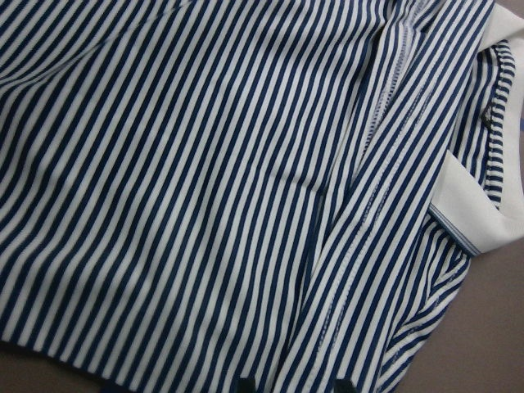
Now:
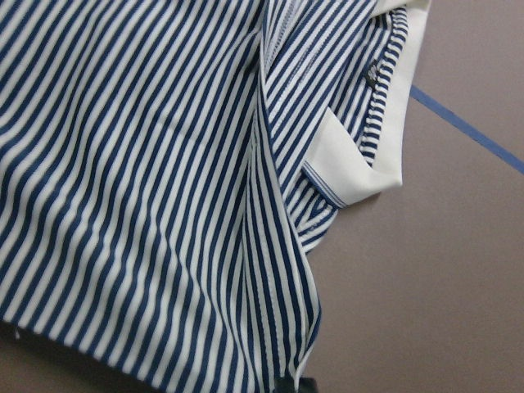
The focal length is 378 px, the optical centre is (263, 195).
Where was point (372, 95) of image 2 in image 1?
[489, 136]
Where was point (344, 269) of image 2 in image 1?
[482, 319]
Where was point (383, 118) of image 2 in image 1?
[503, 159]
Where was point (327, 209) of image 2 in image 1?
[463, 258]
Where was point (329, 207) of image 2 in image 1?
[464, 256]
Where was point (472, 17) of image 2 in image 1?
out of view
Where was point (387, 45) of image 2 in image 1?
[497, 82]
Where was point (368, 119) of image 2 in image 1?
[489, 162]
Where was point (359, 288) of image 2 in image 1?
[498, 336]
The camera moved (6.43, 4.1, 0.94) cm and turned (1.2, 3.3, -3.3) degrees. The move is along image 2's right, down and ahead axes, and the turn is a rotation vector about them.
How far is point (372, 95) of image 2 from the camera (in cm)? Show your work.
In image 1: (489, 136)
Lens distortion: small
With the camera's turn undone = (489, 136) rotated by (-1.2, -3.3, 3.3) degrees = (463, 158)
Parallax in x = 463 - 372 = 91 px
Pixels from centre = 463 - 263 = 200 px
Depth = (focal length * move right - pixels from centre * move ahead) / parallax = (378 * 6.43 - 200 * 0.94) / 91 = (2430.54 - 188) / 91 = 2242.54 / 91 = 24.6 cm
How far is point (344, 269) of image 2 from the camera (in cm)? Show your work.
In image 1: (482, 319)
Lens distortion: small
With the camera's turn undone = (482, 319) rotated by (-1.2, -3.3, 3.3) degrees = (448, 335)
Parallax in x = 448 - 344 = 104 px
Pixels from centre = 448 - 263 = 185 px
Depth = (focal length * move right - pixels from centre * move ahead) / parallax = (378 * 6.43 - 185 * 0.94) / 104 = (2430.54 - 173.9) / 104 = 2256.64 / 104 = 21.7 cm
